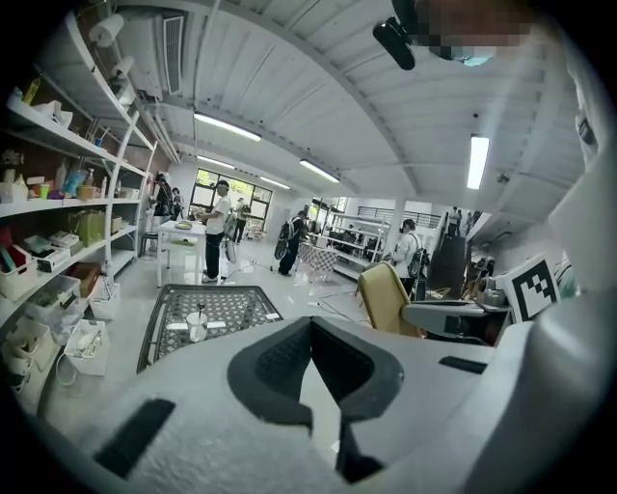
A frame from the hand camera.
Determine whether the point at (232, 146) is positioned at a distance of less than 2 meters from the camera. Nope.
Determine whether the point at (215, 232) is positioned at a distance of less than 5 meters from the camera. Yep.
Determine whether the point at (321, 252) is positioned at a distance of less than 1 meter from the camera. Nope.
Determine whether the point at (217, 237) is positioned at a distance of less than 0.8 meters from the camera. Nope.
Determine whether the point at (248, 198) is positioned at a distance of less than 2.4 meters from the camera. Nope.
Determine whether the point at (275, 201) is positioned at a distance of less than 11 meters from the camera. Yep.
